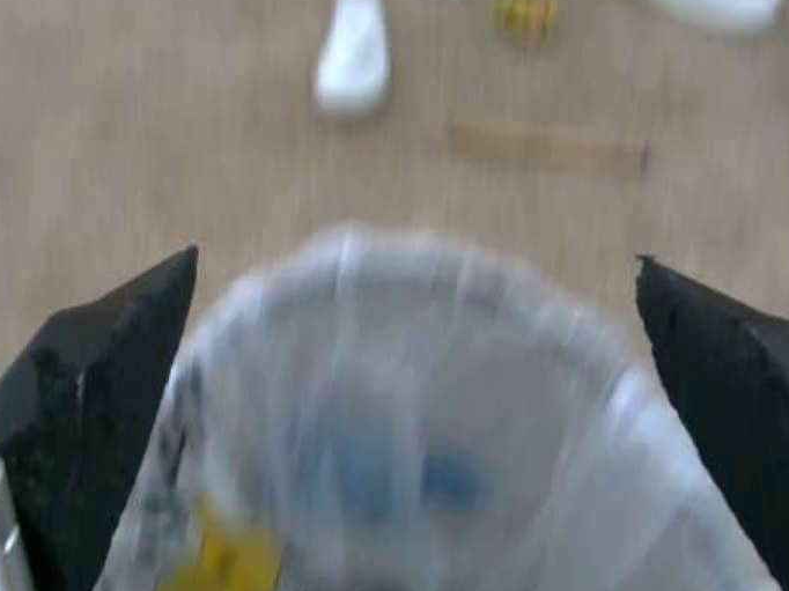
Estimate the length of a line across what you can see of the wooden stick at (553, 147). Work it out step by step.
True size ≈ 25.5 cm
Opposite edges: (446, 134), (647, 159)
Size in the image = sqrt((647 - 446)^2 + (159 - 134)^2) = 203 px
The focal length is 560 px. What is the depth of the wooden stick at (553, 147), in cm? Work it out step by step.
Depth = focal length * true size / size in the image = 560 * 25.5 / 203 = 70.3 cm
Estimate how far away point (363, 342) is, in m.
0.319
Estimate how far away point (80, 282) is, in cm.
63.2
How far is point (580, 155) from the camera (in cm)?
71.6
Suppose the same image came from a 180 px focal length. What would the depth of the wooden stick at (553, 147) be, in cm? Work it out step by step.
Depth = focal length * true size / size in the image = 180 * 25.5 / 203 = 22.6 cm
